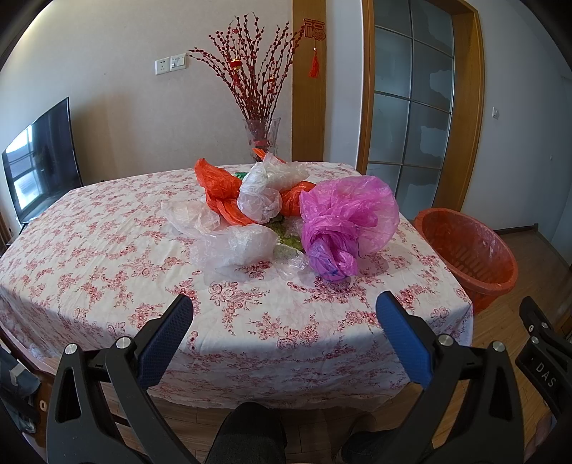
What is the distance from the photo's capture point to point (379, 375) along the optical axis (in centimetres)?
28.8

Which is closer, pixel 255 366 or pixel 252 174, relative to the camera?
pixel 255 366

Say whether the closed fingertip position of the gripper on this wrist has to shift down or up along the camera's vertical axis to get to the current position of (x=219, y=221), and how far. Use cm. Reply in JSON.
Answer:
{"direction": "up", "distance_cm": 5.2}

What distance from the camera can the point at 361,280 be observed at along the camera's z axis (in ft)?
0.87

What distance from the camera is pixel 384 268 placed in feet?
0.93

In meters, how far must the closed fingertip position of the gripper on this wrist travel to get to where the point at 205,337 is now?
0.12

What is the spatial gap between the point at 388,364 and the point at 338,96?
110.1 cm

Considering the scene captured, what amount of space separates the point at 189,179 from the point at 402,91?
58.58 inches

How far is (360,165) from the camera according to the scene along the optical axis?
1121 mm

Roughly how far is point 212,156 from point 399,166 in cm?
132.6

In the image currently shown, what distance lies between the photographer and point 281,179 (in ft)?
1.09

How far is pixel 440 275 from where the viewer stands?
0.27 meters

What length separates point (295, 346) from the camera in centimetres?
19.7

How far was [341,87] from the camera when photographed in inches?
35.27

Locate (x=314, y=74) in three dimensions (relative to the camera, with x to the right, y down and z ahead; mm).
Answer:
(74, -398, 449)

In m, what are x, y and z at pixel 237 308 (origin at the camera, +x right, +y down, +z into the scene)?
(-0.052, 0.085, 0.228)

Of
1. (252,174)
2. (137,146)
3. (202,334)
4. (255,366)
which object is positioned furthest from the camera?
(137,146)

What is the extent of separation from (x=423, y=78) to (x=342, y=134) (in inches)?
37.09

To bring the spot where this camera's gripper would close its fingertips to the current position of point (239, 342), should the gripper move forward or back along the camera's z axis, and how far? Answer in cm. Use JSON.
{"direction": "forward", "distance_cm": 6.4}

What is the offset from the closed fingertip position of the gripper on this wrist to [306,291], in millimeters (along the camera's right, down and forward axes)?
(25, 36, 121)

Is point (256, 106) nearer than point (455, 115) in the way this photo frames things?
Yes

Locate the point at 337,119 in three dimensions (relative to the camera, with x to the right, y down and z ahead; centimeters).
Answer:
(26.6, -56.8, 99.3)

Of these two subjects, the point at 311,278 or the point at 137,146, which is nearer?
the point at 311,278

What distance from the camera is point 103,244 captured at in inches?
12.25

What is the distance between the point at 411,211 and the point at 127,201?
1.98 meters

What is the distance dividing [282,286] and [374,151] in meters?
1.46

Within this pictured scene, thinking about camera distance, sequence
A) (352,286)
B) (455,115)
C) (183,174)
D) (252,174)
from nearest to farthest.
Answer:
(352,286) < (252,174) < (183,174) < (455,115)
